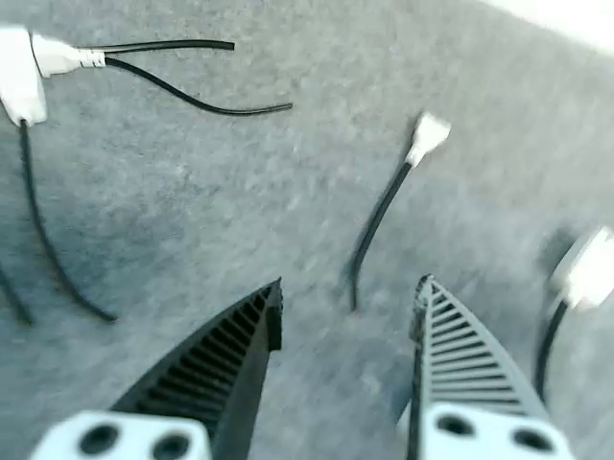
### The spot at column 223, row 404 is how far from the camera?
8.7 cm.

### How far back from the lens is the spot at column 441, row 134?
32.4 cm.

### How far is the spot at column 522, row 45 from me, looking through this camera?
34.9 cm.

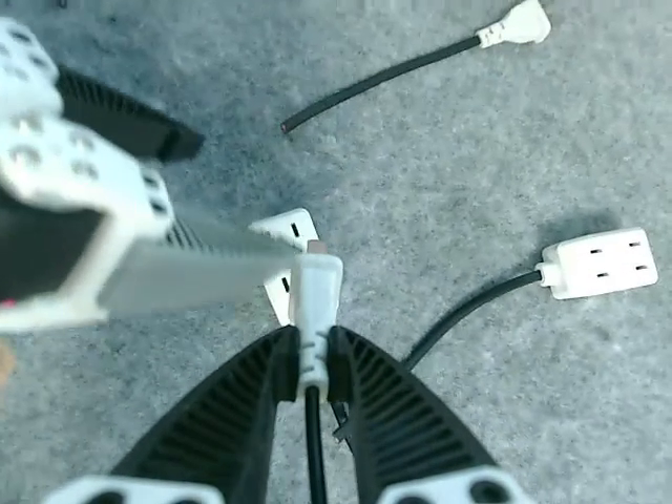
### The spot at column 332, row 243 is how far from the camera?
22.9 cm.

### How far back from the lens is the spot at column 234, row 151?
23.2 cm.

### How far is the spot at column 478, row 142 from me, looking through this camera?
24.9 cm.

